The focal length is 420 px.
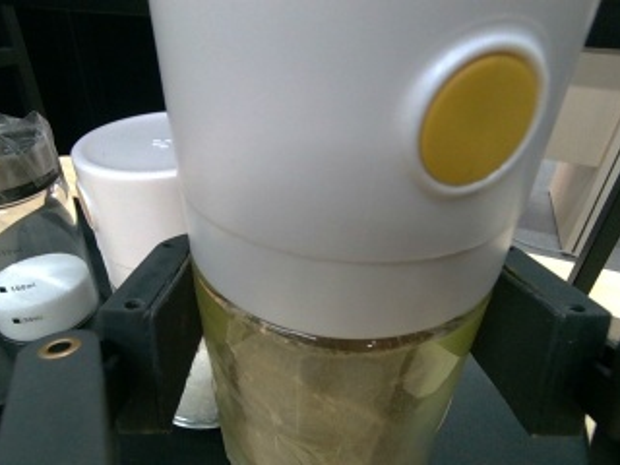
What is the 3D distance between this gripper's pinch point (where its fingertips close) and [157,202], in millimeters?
50

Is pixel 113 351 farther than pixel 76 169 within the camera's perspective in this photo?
No

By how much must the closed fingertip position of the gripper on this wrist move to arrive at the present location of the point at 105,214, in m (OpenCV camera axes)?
(-0.065, -0.012, 0.010)

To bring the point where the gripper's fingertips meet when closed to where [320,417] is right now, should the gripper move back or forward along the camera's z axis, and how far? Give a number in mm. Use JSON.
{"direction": "back", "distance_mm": 49}

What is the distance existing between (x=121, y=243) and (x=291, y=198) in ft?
0.334

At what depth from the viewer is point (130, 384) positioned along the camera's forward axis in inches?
2.54

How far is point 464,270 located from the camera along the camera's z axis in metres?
0.052

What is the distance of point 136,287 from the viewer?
0.225ft

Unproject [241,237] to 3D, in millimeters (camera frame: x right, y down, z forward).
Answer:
(-8, 1, 50)

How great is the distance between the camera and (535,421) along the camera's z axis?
0.071 meters

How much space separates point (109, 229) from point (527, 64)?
121 mm

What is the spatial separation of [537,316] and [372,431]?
0.033 meters

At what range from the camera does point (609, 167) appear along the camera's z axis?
1302mm

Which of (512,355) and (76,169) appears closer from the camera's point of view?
(512,355)

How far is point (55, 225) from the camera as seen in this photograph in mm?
205

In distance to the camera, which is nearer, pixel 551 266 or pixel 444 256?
pixel 444 256

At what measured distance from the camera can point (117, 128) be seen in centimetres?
14.5

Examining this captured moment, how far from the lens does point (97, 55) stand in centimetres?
116.6

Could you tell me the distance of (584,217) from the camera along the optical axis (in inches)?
55.84

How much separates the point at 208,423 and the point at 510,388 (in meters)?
0.144

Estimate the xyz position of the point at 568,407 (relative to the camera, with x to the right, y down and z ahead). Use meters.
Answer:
(0.043, 0.029, 0.071)

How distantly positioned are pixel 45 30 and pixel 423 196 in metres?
1.445

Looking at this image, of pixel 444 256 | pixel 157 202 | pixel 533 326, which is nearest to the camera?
pixel 444 256

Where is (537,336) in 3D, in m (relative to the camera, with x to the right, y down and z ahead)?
(0.037, 0.017, 0.070)

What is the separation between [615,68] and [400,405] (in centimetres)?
147.0

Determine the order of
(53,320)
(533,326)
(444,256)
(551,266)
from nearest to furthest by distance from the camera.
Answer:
1. (444,256)
2. (533,326)
3. (53,320)
4. (551,266)

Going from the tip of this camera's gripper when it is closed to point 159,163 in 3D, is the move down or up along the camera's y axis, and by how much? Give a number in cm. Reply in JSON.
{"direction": "up", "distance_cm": 2.7}
